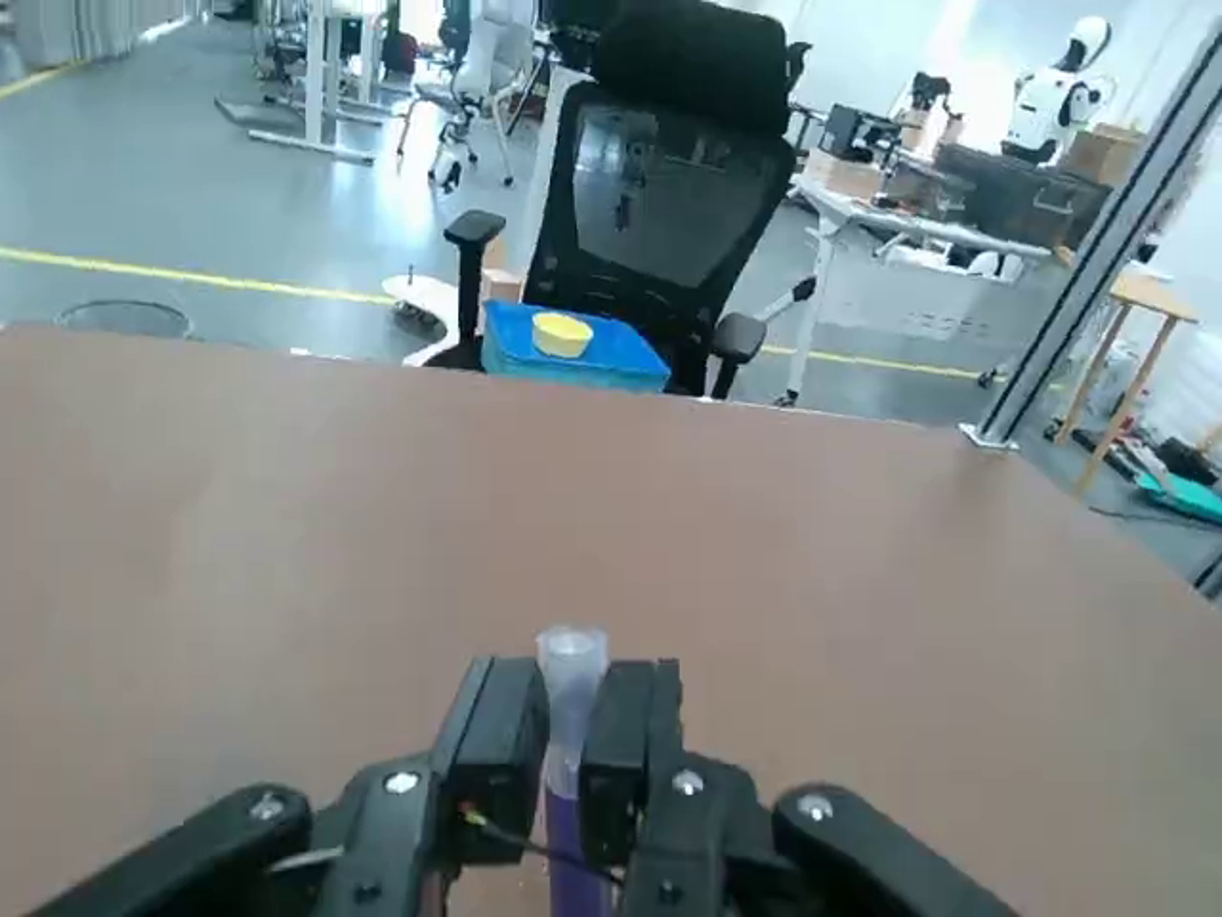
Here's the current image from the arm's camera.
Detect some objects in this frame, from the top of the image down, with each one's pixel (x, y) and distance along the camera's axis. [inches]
white desk: [323, 102]; 171.0 in
white humanoid robot: [1053, 104]; 136.2 in
cardboard box: [1104, 153]; 113.2 in
black mesh office chair: [671, 167]; 59.1 in
cardboard box: [858, 180]; 93.7 in
white desk: [858, 281]; 102.2 in
cardboard box: [499, 283]; 80.1 in
yellow bowl: [556, 335]; 53.3 in
blue plastic box: [615, 356]; 55.1 in

